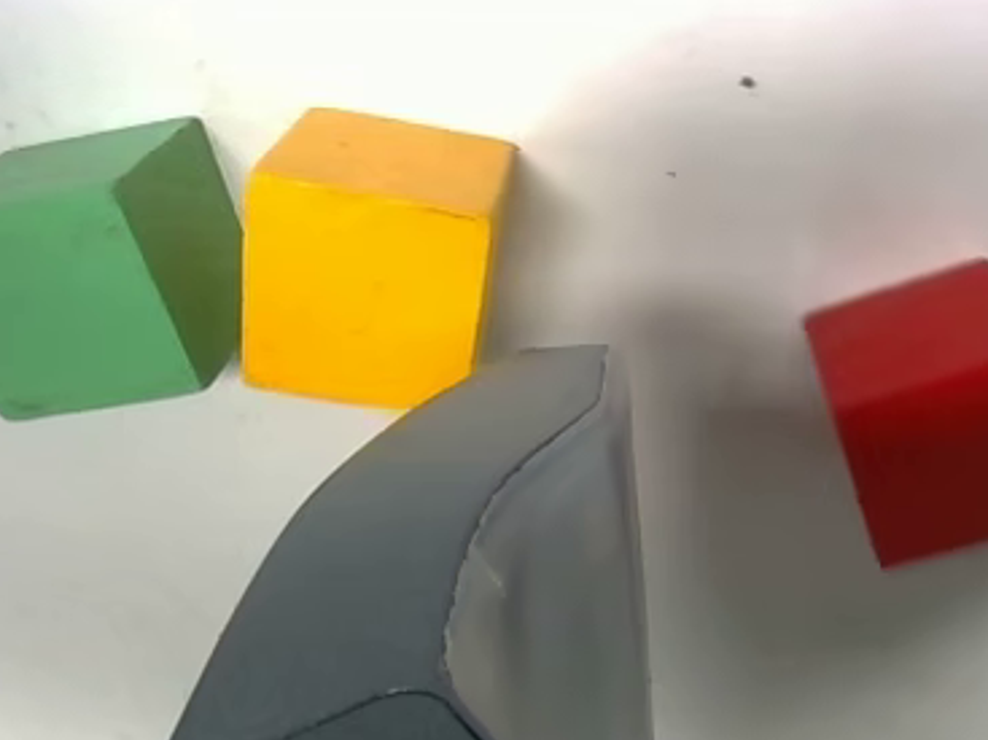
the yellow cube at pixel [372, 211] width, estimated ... 39 mm.
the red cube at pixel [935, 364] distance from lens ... 190 mm.
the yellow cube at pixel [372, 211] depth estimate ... 168 mm.
